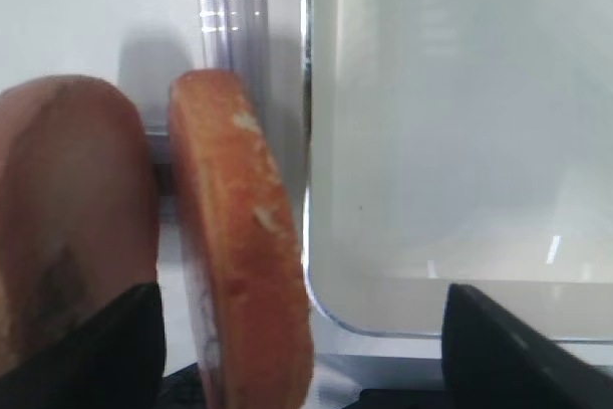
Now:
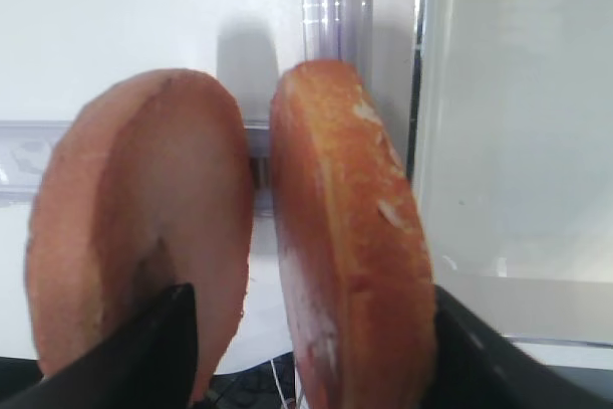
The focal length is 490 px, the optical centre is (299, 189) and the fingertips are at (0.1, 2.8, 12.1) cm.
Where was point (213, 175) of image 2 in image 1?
[115, 183]
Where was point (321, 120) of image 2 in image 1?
[200, 128]
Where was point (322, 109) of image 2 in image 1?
[202, 117]
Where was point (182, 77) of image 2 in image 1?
[77, 85]
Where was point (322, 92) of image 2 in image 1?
[203, 102]
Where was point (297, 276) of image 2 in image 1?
[193, 282]
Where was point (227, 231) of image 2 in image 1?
[133, 239]
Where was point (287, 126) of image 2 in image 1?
[175, 133]
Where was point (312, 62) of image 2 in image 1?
[198, 72]
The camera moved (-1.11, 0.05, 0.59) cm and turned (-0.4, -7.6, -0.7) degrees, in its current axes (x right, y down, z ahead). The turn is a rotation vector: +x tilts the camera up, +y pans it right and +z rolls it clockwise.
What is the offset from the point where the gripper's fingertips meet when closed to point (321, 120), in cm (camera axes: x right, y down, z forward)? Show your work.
Match in image 1: (200, 128)
Lens distortion: small
With the camera's turn undone = (200, 128) rotated by (0.4, 7.6, 0.7) degrees = (267, 125)
Parallax in x = 267 − 321 = -54 px
Pixels from centre = 267 − 299 = -32 px
Depth = (focal length × move right − pixels from centre × move ahead) ÷ parallax = (490 × (-1.11) − (-32) × 0.59) ÷ (-54) = (-543.9 − (-18.88)) ÷ (-54) = -525.02 ÷ (-54) = 9.7 cm
Right of the camera = (x − centre x) × depth ÷ focal length = (321 − 299) × 9.7 ÷ 490 = 0.4 cm
Down from the camera = (y − centre y) × depth ÷ focal length = (120 − 189) × 9.7 ÷ 490 = -1.4 cm
Offset = (right, down, depth) − fingertips = (0.4, -1.4, 9.7) − (0.1, 2.8, 12.1) = (0.3, -4.2, -2.4) cm
Would the fingertips close on that exact spot? no
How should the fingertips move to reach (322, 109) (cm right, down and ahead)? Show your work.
Match in image 1: (202, 117)
Lens distortion: small
With the camera's turn undone = (202, 117) rotated by (0.4, 7.6, 0.7) degrees = (269, 114)
Parallax in x = 269 − 322 = -53 px
Pixels from centre = 269 − 299 = -30 px
Depth = (focal length × move right − pixels from centre × move ahead) ÷ parallax = (490 × (-1.11) − (-30) × 0.59) ÷ (-53) = (-543.9 − (-17.7)) ÷ (-53) = -526.2 ÷ (-53) = 9.9 cm
Right of the camera = (x − centre x) × depth ÷ focal length = (322 − 299) × 9.9 ÷ 490 = 0.5 cm
Down from the camera = (y − centre y) × depth ÷ focal length = (109 − 189) × 9.9 ÷ 490 = -1.6 cm
Offset = (right, down, depth) − fingertips = (0.5, -1.6, 9.9) − (0.1, 2.8, 12.1) = (0.4, -4.4, -2.2) cm
Would the fingertips close on that exact spot? no
